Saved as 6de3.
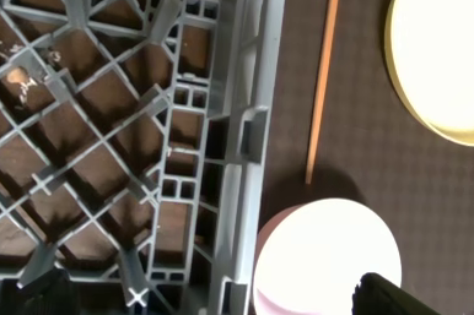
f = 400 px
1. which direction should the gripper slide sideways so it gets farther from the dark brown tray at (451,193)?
Left
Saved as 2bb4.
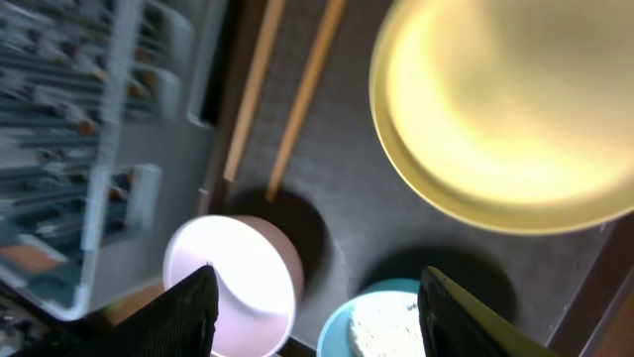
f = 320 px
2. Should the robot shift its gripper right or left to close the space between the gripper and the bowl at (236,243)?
Left
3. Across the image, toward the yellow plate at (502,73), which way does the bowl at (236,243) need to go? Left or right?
Right
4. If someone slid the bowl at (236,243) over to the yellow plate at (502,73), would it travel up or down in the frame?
Up
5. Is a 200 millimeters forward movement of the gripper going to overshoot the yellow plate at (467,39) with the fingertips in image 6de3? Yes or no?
No
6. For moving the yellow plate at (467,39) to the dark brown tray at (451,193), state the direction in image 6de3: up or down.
Down
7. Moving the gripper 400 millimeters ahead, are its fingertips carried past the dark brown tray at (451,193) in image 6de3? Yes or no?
Yes
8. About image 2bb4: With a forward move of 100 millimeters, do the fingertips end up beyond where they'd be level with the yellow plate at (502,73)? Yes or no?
No
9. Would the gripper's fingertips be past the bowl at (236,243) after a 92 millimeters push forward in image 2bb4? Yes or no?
No
